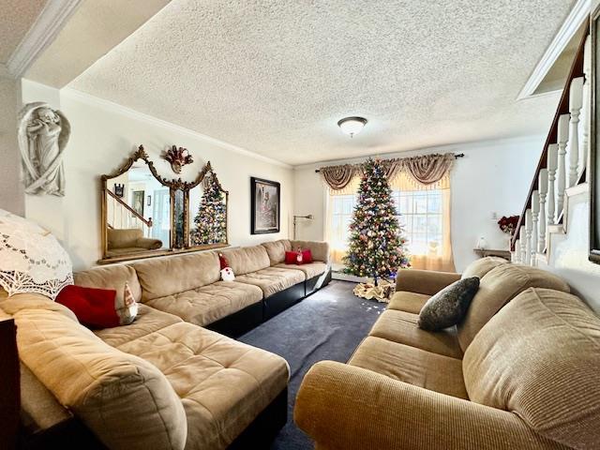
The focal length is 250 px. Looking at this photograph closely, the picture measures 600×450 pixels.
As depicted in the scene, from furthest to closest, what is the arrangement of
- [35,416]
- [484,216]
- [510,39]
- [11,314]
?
[484,216] → [510,39] → [11,314] → [35,416]

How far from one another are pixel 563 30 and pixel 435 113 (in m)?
1.30

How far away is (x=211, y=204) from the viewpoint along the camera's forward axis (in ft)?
12.1

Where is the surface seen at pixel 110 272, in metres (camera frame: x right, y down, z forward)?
(-1.77, 0.44, 2.32)

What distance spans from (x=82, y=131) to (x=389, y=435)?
3.30 metres

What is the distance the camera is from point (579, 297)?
1287mm

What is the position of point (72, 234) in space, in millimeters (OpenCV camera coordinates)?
(-2146, 93, 2355)

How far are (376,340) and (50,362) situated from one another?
5.07 feet

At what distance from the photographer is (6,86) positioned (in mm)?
1976

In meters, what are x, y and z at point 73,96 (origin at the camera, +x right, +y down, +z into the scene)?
(-2.14, -1.22, 2.36)

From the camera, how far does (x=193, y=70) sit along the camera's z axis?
2002 millimetres

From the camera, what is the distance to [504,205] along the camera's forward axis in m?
3.84

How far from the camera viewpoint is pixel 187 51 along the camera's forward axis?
1768mm

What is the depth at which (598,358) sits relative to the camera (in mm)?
713

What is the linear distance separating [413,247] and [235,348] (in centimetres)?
379

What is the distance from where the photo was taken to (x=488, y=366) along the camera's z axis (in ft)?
3.33

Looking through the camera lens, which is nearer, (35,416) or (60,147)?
(35,416)

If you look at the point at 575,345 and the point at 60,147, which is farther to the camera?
the point at 60,147

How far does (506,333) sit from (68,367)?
1581 millimetres

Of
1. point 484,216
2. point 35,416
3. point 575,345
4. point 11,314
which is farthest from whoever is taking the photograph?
point 484,216

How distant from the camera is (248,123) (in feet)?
10.2

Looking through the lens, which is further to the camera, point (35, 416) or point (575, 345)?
point (575, 345)

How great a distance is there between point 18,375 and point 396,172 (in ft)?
15.6
